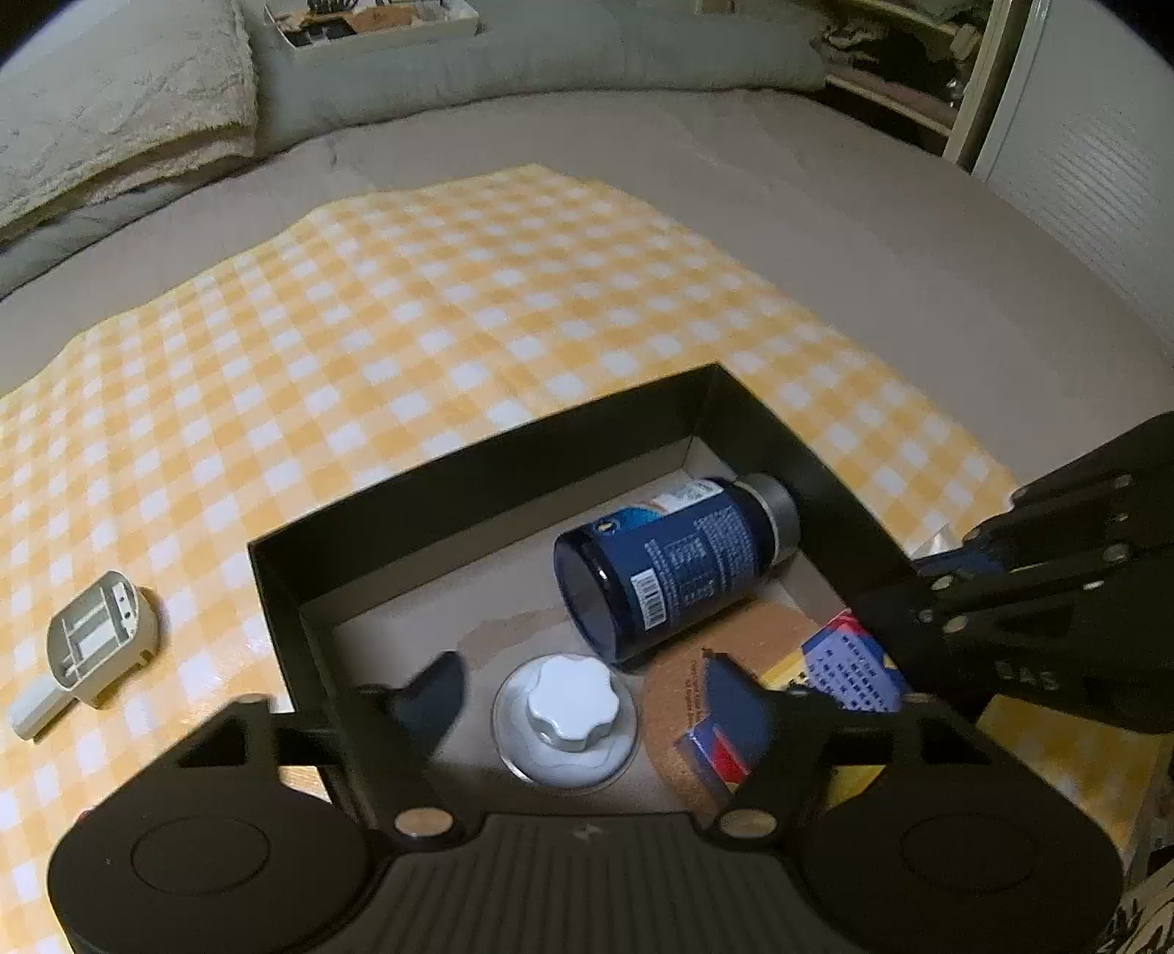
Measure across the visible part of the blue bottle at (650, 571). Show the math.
Real size ≈ 10.7 cm
Endpoints: (569, 615), (789, 497)
Apparent size = √((789 - 569)² + (615 - 497)²) = 250 px
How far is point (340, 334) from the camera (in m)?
0.335
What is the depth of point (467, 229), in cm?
43.1
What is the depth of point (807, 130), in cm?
82.3
